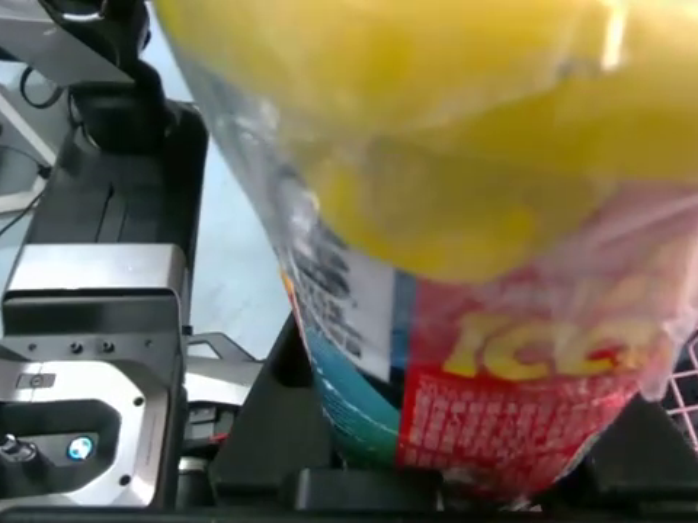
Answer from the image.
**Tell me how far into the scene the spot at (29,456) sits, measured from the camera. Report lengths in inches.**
Approximately 14.1 inches.

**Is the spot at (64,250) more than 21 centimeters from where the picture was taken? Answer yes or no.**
Yes.

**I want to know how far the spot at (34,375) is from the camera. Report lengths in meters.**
Approximately 0.380 meters.

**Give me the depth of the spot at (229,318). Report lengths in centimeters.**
Approximately 112.9 centimeters.

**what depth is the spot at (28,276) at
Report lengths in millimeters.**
Approximately 440 millimeters.

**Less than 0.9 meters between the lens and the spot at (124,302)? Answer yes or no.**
Yes.

